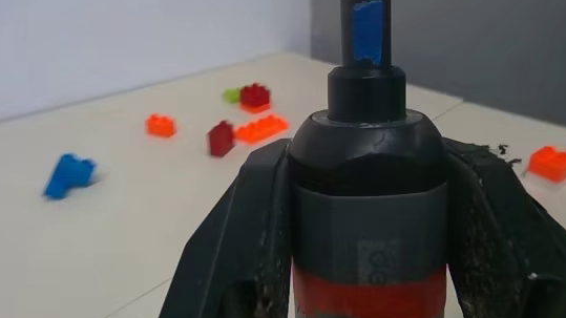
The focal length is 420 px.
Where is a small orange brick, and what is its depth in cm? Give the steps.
Pixel: (159, 125)
Opposite edges: (145, 123), (175, 127)
Size in pixels = √((175 - 145)² + (127 - 123)²) = 30 px
Real size ≈ 3.9 cm
Distance = focal length · real size / size in pixels = 420 · 3.9 / 30 = 54.6 cm
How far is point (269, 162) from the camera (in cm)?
8.3
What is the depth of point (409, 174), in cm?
7.5
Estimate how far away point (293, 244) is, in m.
0.086
